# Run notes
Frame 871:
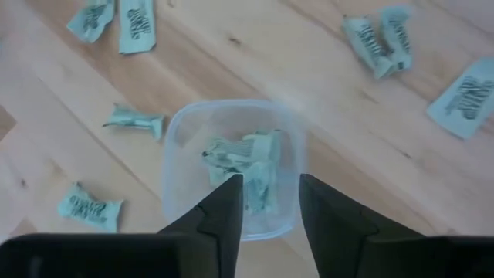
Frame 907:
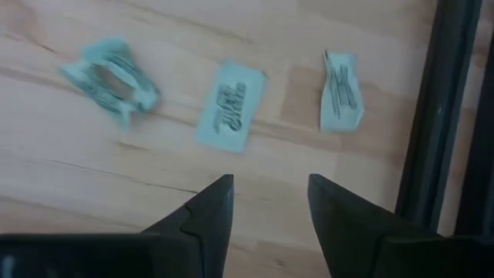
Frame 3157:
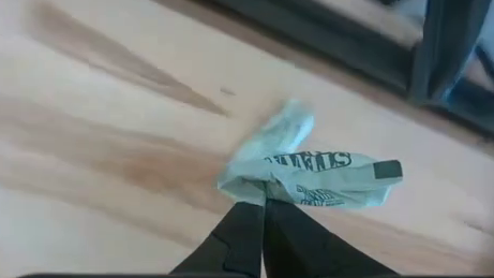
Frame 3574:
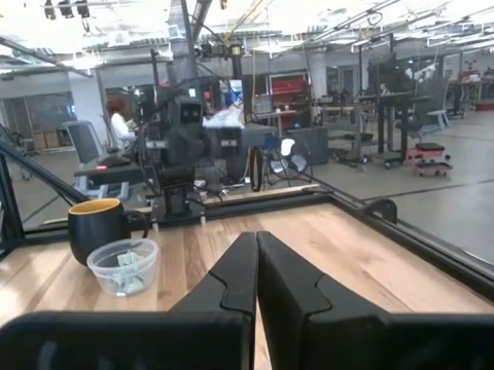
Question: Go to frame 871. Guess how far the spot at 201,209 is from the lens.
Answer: 7.2 centimetres.

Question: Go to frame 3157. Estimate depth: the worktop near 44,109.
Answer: 15.7 centimetres.

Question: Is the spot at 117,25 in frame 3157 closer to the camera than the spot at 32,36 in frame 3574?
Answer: Yes.

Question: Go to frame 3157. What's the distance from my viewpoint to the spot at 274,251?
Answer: 8.5 centimetres.

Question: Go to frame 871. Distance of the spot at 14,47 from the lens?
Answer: 25.6 centimetres.

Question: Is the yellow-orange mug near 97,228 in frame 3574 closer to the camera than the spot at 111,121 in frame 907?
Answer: No.

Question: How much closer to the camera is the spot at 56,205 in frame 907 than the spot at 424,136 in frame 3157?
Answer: 4.2 centimetres.

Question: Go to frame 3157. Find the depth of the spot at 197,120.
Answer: 17.5 centimetres.

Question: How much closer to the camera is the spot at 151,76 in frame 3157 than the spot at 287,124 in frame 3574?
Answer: 389.4 centimetres.

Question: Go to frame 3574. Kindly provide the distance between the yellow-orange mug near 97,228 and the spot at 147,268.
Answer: 12.5 centimetres.

